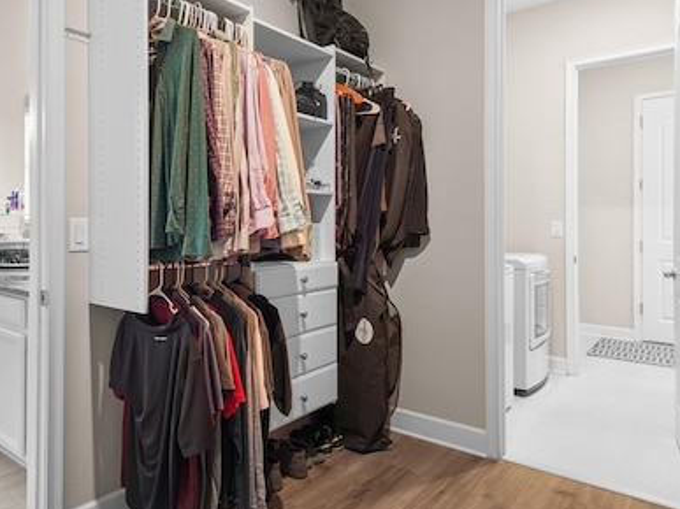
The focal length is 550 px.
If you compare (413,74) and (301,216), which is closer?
(301,216)

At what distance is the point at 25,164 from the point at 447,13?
292cm

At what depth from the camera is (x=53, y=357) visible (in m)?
1.78

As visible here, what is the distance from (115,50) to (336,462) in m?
2.07

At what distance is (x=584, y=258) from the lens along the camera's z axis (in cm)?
561

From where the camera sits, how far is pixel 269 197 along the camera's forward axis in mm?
1992

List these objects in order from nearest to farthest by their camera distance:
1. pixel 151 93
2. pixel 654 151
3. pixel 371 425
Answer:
pixel 151 93, pixel 371 425, pixel 654 151

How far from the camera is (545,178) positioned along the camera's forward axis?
4474mm

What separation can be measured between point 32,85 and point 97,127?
253 millimetres

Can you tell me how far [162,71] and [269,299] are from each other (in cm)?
103

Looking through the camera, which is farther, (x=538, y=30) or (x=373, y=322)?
(x=538, y=30)

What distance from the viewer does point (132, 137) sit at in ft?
5.54

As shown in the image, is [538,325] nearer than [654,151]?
Yes

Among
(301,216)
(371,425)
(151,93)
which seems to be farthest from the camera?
(371,425)

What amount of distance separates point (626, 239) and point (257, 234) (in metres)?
4.42

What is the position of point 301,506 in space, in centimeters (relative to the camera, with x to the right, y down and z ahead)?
(-17, 100, 225)

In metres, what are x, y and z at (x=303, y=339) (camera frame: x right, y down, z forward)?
(-0.18, 0.38, 2.49)

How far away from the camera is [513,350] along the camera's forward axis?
381 cm

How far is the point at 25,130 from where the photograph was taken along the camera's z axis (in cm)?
351

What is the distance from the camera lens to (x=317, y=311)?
8.46ft

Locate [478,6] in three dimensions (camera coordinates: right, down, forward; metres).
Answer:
(0.68, -1.24, 2.77)

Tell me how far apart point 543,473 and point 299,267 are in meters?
1.46

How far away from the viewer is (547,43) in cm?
439
